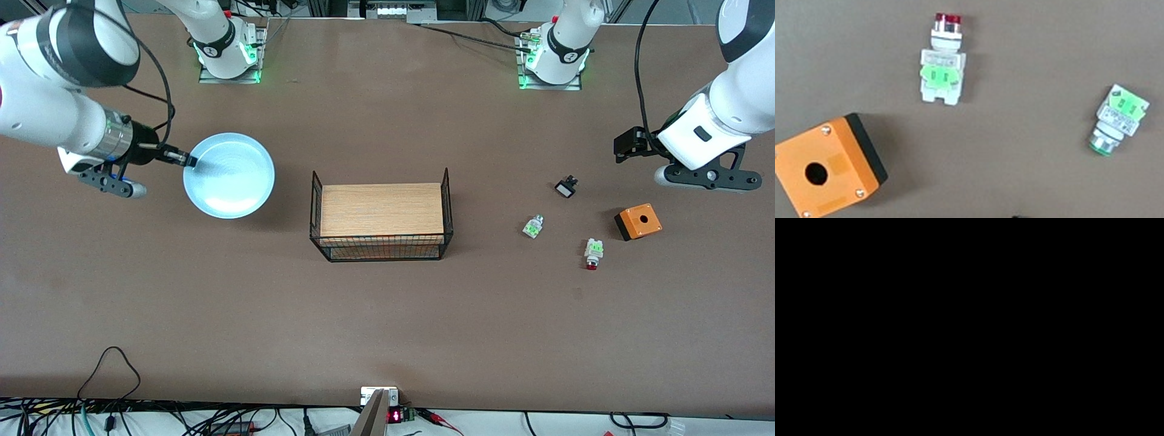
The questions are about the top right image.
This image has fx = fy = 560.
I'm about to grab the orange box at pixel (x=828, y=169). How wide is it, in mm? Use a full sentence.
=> Edge to edge, the orange box at pixel (x=828, y=169) spans 85 mm.
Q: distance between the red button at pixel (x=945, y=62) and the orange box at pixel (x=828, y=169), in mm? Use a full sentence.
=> The 3D distance between the red button at pixel (x=945, y=62) and the orange box at pixel (x=828, y=169) comes to 144 mm.
